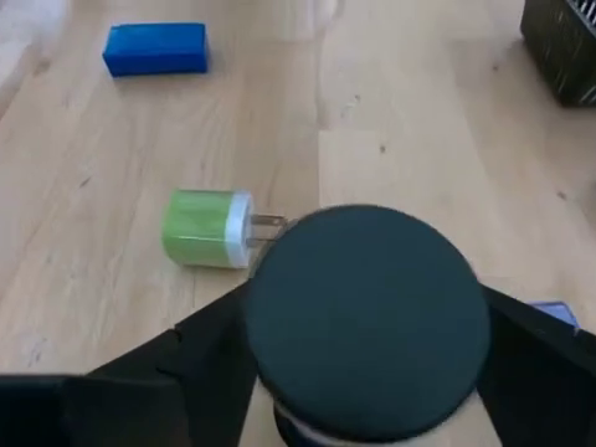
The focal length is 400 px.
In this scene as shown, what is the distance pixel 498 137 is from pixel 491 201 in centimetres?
5.2

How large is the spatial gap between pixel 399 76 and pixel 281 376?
0.814 ft

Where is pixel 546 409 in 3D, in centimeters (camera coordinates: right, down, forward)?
(4.3, 3.2, 6.6)

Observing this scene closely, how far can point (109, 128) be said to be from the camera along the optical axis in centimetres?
24.2

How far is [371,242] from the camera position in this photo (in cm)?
7.9

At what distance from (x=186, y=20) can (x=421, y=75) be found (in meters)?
0.179

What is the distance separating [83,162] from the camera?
228 mm

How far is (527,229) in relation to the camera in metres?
0.200

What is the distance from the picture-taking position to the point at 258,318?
2.84 inches

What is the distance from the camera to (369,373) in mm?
67

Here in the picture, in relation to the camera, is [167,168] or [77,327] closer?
[77,327]

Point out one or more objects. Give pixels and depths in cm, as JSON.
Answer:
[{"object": "blue block", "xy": [157, 49], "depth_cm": 25.8}, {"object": "green plug", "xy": [209, 229], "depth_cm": 16.9}, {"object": "small roll", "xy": [365, 313], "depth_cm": 7.2}]

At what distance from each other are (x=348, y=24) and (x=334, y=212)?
10.58 inches

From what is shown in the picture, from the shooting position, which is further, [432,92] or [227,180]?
[432,92]

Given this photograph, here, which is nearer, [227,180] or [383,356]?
[383,356]

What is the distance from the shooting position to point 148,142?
0.236 metres

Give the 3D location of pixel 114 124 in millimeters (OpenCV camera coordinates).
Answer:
(-108, -58, 244)

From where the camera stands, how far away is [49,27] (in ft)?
0.986
